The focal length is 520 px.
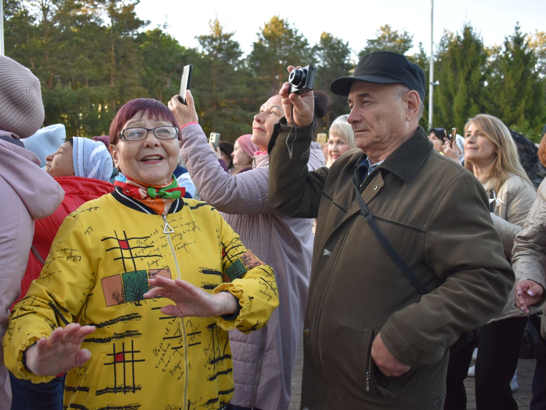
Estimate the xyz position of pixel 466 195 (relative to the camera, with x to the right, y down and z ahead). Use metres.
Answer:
(0.76, -0.04, 2.01)

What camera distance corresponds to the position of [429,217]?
200 cm

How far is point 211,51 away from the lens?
126 ft

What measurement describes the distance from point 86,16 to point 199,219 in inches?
1280

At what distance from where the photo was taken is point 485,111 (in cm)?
3712

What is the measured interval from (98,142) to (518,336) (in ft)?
10.4

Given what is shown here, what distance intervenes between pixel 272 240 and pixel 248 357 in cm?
66

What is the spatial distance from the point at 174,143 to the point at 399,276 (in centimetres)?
108

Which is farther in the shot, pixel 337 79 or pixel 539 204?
pixel 539 204

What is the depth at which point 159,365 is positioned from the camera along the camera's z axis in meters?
1.87

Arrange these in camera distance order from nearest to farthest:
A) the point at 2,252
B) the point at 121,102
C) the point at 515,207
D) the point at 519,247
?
the point at 2,252 < the point at 519,247 < the point at 515,207 < the point at 121,102

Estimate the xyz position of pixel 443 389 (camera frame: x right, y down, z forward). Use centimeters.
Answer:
(72, 78, 218)

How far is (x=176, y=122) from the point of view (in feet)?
7.56

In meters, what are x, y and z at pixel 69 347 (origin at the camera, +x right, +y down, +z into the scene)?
(-0.62, 0.44, 1.58)

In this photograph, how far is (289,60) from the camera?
134 feet

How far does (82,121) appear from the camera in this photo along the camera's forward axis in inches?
1044

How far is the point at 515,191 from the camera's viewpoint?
3.70m

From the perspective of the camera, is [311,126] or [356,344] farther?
[311,126]

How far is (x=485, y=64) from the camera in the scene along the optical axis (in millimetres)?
38628

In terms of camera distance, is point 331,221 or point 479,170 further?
point 479,170

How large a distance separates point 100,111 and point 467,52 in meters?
26.2

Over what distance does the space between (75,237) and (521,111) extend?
123 feet

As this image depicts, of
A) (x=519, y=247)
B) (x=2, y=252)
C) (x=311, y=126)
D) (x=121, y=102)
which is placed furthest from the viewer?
(x=121, y=102)
